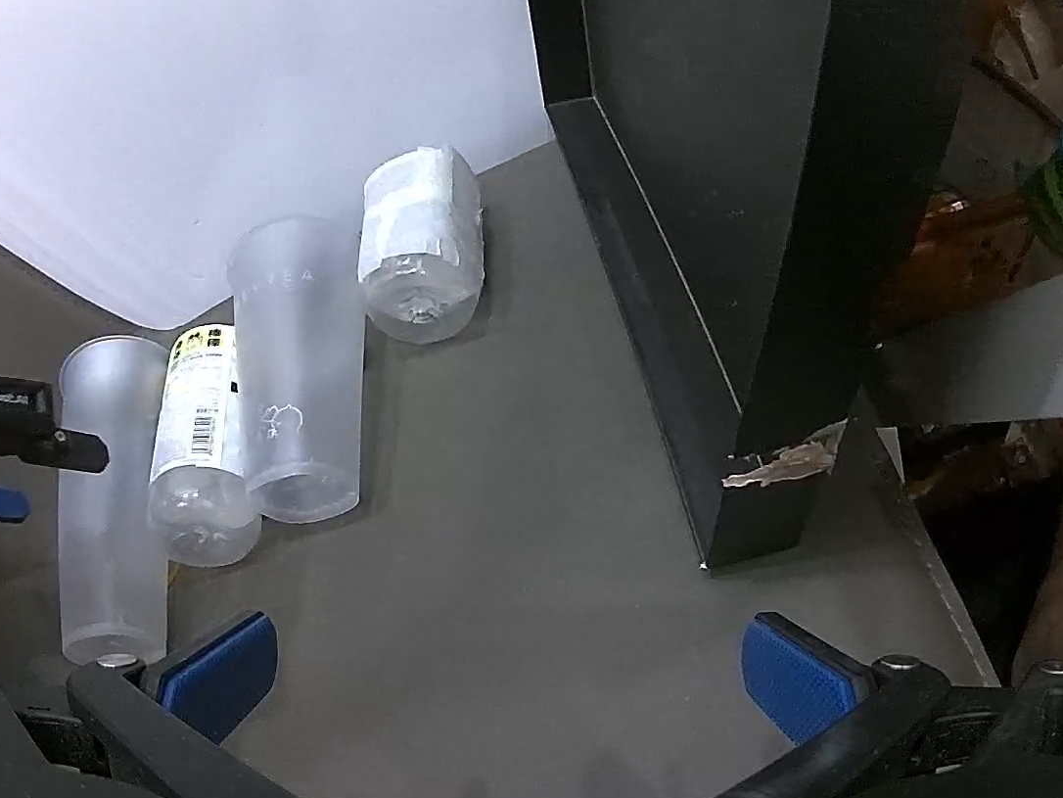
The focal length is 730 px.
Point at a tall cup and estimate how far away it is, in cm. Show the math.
Position in the image: (293, 269)
Edges: (238, 373), (361, 365)
Apparent size = sqrt((361 - 238)**2 + (373 - 365)**2) = 123 px
Actual size ~ 5.9 cm
Depth = focal length * actual size / apparent size = 730 * 5.9 / 123 = 35.0 cm
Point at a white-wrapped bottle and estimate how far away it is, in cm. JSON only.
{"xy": [201, 507], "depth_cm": 31.1}
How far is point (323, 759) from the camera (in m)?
0.27
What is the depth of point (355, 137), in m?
0.40
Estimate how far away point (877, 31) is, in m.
0.09
